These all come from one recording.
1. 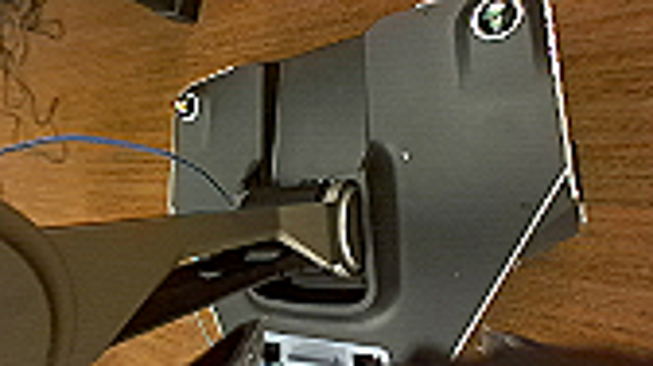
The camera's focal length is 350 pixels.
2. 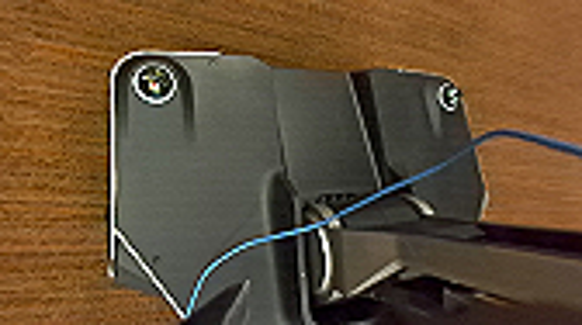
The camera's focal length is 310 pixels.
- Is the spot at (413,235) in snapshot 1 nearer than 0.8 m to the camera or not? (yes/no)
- Yes.
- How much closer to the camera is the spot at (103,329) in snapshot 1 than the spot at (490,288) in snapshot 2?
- 0.039 m.
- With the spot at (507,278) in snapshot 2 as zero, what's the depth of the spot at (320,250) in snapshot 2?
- 0.162 m.
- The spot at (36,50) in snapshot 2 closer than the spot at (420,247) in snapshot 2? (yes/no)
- No.
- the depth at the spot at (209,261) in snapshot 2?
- 0.403 m.
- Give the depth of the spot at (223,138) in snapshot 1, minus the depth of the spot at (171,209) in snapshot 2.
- 0.232 m.
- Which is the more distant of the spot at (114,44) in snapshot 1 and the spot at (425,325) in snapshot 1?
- The spot at (114,44) in snapshot 1.
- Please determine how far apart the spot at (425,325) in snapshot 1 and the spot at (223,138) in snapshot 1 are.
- 0.451 m.
